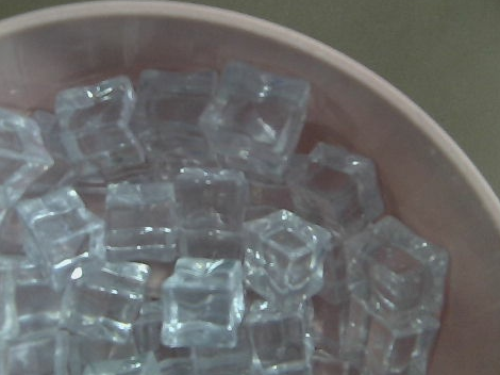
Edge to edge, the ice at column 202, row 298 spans 2.6 cm.
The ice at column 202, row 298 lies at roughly 15.8 cm from the camera.
